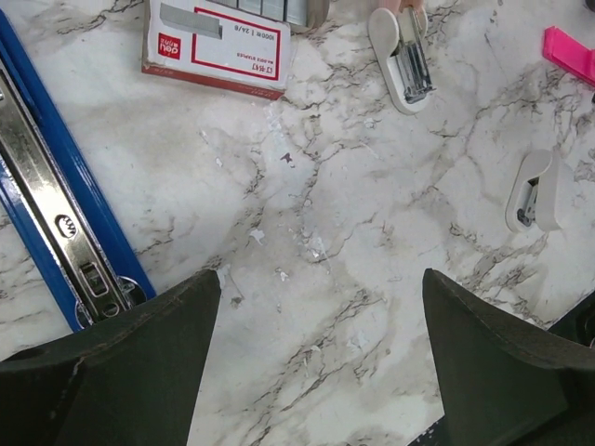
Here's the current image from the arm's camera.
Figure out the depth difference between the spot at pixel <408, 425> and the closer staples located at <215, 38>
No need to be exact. by 7 cm
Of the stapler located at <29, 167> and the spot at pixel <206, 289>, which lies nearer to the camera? Looks like the spot at pixel <206, 289>.
